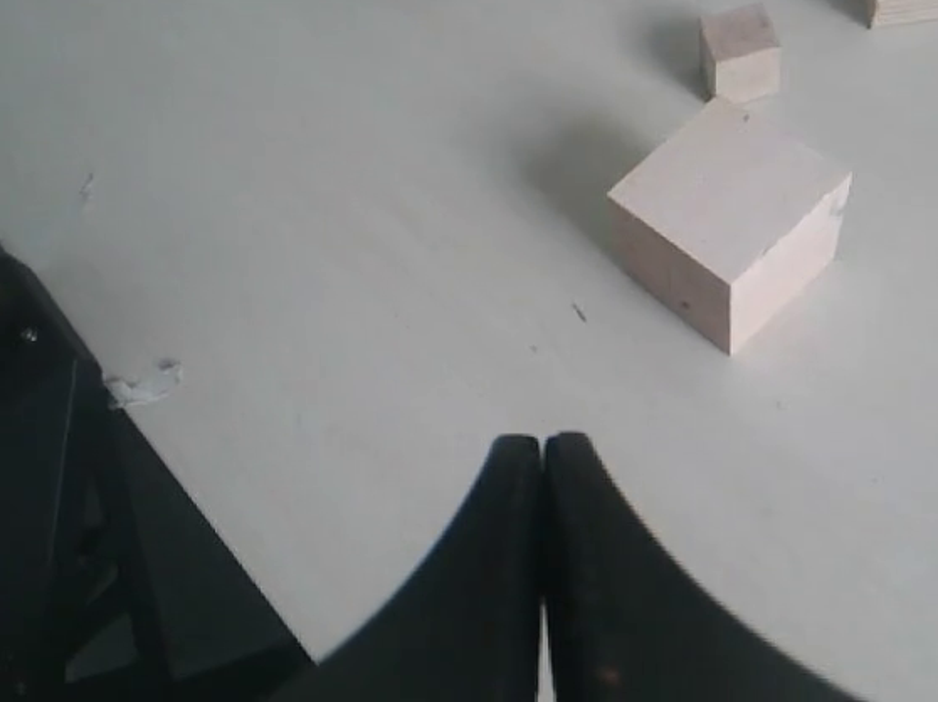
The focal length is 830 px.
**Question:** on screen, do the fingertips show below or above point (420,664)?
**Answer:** Above

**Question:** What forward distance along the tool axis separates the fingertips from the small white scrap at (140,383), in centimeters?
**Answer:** Roughly 34.1 centimeters

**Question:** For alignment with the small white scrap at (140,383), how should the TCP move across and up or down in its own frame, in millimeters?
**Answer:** Left: 230 millimeters / down: 164 millimeters

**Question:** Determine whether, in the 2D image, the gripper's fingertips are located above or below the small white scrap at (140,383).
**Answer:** Below

